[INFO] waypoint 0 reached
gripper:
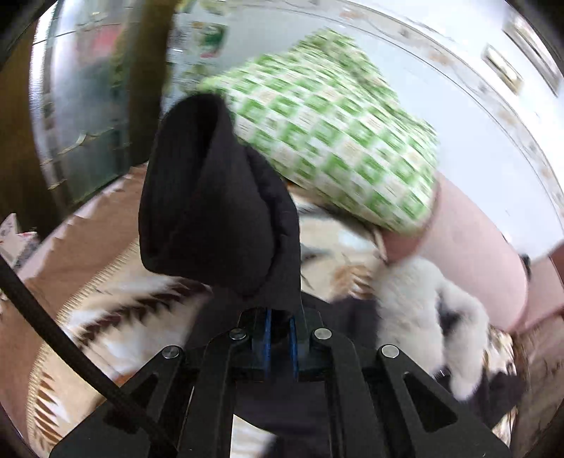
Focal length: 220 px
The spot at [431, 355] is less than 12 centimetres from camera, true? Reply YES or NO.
NO
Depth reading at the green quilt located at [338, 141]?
32.0 centimetres
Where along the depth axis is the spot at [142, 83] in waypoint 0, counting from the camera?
47.8 centimetres
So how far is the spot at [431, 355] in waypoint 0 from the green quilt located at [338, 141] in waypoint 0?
38.1 centimetres
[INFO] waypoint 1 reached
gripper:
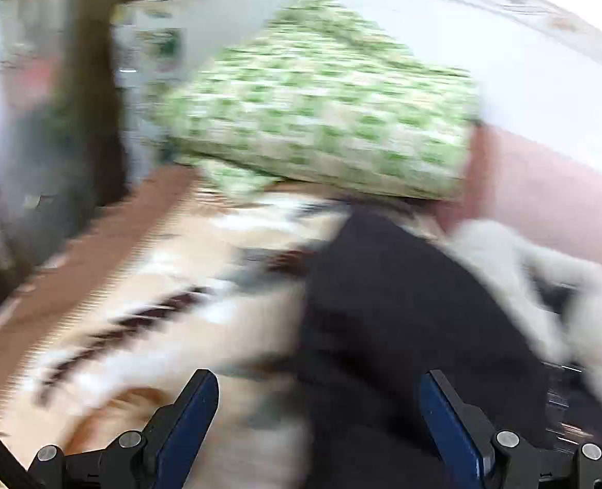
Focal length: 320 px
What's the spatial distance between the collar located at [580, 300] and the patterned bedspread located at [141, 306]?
56.6 centimetres
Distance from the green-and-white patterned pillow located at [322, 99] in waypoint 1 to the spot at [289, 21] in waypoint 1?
34.9 centimetres
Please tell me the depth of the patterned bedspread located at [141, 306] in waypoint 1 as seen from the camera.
33.0 centimetres
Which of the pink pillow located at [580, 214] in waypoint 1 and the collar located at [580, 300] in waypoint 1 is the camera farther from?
The pink pillow
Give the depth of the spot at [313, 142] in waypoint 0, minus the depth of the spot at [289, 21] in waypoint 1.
-25.9 centimetres
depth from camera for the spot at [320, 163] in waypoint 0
34.4 centimetres
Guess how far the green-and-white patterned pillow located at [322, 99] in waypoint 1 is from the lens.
42.3 centimetres
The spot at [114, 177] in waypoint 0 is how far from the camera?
62.7 centimetres
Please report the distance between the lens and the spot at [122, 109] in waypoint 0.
49.2 centimetres
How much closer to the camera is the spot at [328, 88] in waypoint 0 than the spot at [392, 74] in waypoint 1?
9.7 centimetres
